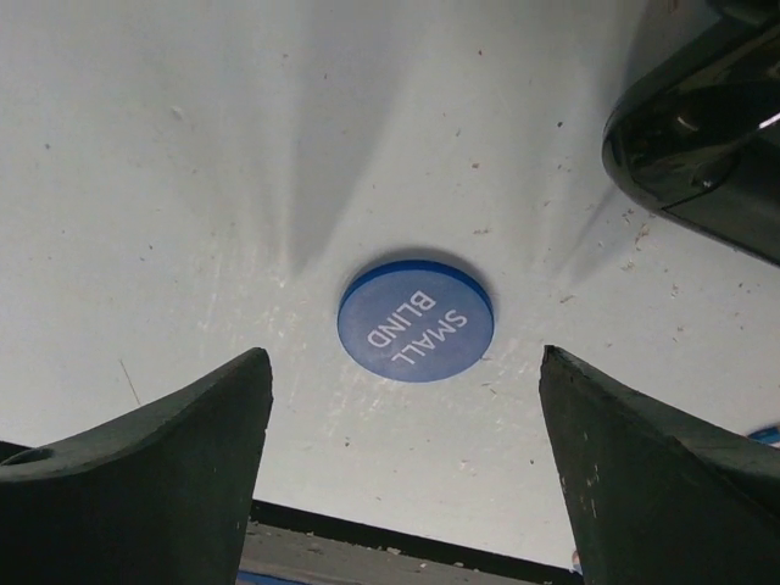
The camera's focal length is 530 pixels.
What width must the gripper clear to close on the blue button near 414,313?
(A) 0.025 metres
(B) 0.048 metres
B
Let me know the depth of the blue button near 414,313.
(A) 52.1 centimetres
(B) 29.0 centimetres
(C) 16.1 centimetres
C
